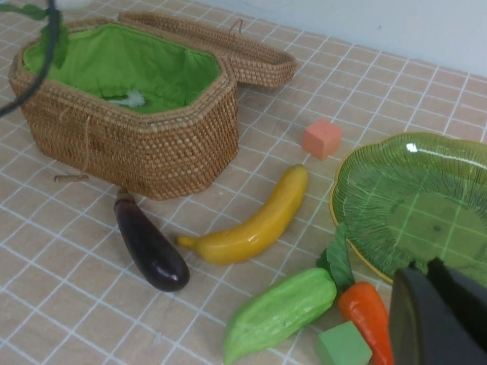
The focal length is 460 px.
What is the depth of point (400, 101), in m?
0.69
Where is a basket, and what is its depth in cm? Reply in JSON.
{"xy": [265, 66], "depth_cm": 60.8}
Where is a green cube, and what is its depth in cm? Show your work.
Location: (343, 349)
Edge pixels: (317, 343), (366, 343)
Span in pixels = 366 − 317 = 49 px
Real span ≈ 4.1 cm
Depth = focal length × real span / span in pixels = 460 × 4.1 / 49 = 38.5 cm
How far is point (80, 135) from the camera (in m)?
0.53
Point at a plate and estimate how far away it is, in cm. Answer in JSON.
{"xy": [433, 196], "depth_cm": 55.4}
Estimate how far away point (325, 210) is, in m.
0.55
